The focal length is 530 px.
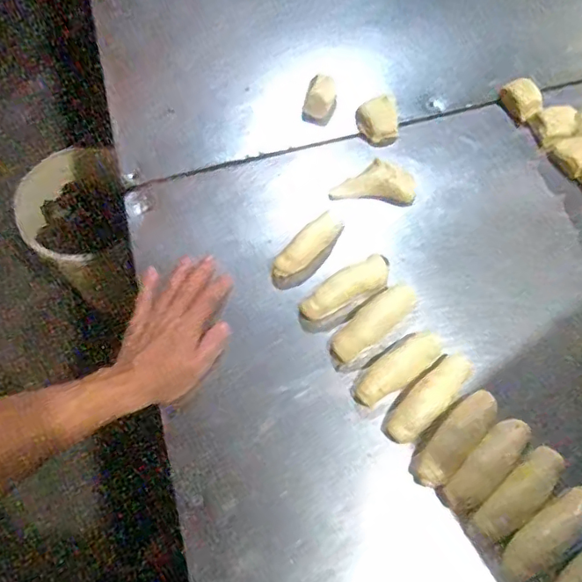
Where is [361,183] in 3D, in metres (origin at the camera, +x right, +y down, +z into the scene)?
(0.084, -0.127, 0.632)

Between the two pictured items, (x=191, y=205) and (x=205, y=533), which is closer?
(x=205, y=533)

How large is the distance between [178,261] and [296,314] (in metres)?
0.14

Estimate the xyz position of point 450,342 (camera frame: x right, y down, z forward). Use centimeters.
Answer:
(16.3, 5.2, 54.6)

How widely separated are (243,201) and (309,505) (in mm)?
341

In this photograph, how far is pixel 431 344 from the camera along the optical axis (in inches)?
21.12

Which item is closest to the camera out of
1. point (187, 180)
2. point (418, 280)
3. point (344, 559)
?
point (344, 559)

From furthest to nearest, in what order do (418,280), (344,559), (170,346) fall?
(418,280) → (170,346) → (344,559)

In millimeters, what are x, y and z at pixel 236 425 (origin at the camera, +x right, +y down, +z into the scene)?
(-53, 132, 522)

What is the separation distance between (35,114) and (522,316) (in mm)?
2033

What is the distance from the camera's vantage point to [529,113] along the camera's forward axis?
2.201ft

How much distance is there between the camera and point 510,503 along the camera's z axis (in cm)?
46.1

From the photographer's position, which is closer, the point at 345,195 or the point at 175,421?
the point at 175,421

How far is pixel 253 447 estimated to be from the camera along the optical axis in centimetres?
51.6

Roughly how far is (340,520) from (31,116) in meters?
2.04

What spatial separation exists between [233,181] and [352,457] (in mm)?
350

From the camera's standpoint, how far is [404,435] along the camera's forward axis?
497mm

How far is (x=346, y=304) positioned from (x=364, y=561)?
0.792 feet

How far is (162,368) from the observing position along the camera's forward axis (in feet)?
1.70

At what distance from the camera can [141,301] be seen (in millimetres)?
567

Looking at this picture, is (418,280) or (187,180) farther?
(187,180)

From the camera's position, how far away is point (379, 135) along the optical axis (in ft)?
2.22

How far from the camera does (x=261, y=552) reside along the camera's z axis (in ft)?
1.57
